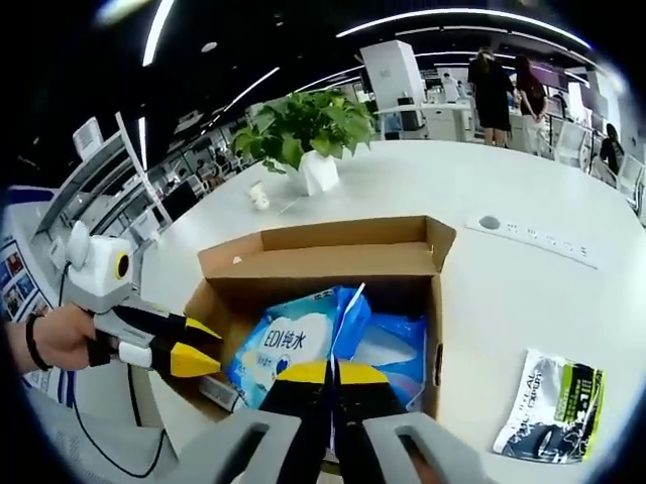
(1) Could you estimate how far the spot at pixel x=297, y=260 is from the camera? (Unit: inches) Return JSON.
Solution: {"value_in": 10.9}
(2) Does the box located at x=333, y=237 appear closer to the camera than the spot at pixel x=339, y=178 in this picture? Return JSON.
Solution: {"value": true}
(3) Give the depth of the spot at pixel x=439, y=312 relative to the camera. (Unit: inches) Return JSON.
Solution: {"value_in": 5.2}
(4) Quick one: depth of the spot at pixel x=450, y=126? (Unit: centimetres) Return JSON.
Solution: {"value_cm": 212.0}
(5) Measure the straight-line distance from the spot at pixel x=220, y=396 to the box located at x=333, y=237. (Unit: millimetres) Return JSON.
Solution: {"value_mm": 282}
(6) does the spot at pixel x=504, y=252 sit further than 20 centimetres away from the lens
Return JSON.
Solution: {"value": true}
